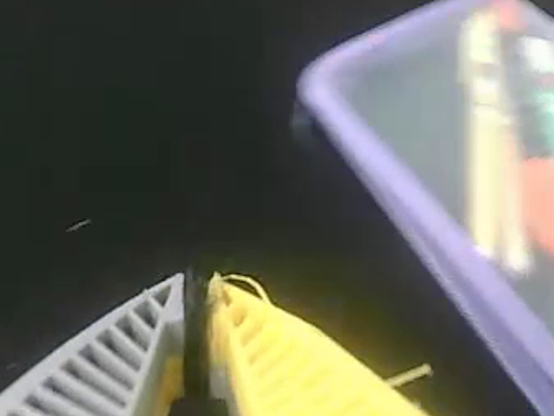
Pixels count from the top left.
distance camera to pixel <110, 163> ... 31 cm
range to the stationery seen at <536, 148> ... 32 cm
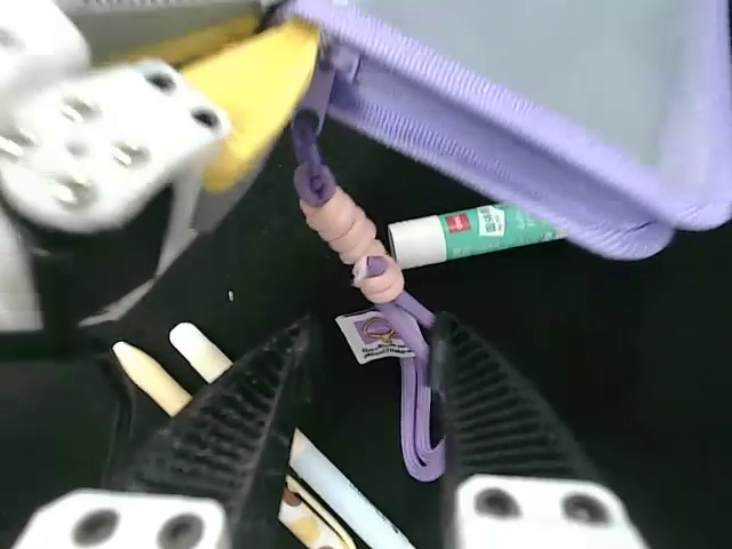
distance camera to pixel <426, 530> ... 21 cm
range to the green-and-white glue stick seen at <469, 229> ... 22 cm
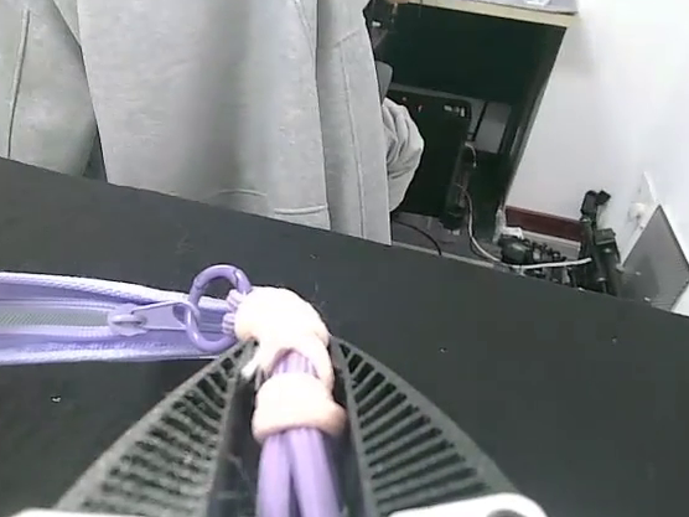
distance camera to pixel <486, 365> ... 37 cm
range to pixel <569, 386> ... 36 cm
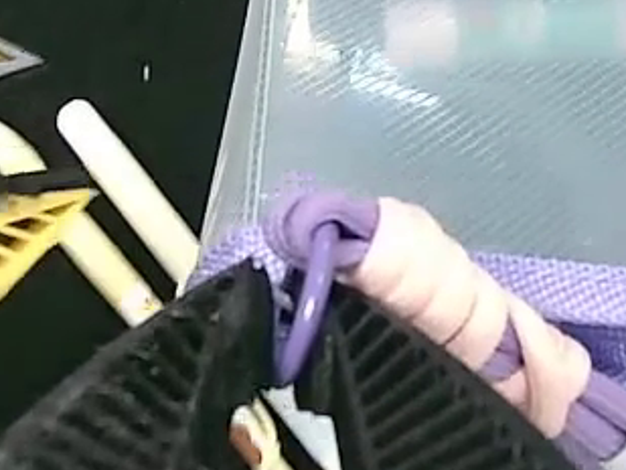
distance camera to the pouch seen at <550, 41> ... 26 cm
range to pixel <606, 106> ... 25 cm
